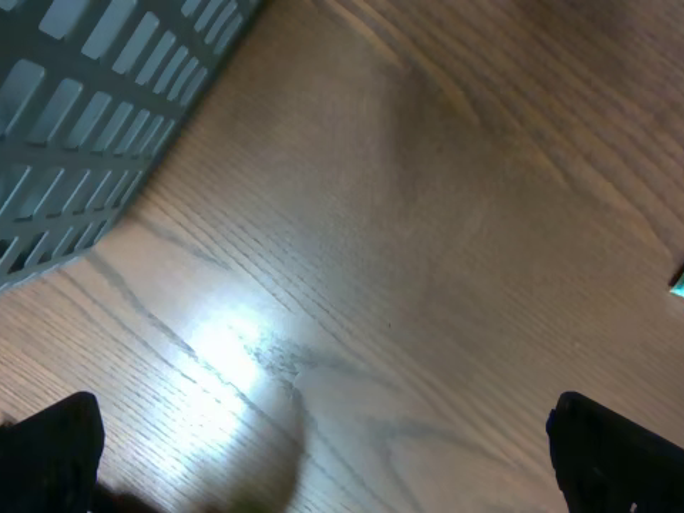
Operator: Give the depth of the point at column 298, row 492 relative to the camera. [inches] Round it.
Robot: Somewhere near 14 inches.
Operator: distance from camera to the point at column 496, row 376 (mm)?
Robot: Roughly 334 millimetres.
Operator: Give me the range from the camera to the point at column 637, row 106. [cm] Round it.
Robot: About 31 centimetres.
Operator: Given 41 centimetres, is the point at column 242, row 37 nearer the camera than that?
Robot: yes
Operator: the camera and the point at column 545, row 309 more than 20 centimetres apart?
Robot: yes
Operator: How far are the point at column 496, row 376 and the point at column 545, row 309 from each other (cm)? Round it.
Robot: Around 6 centimetres, point to point.
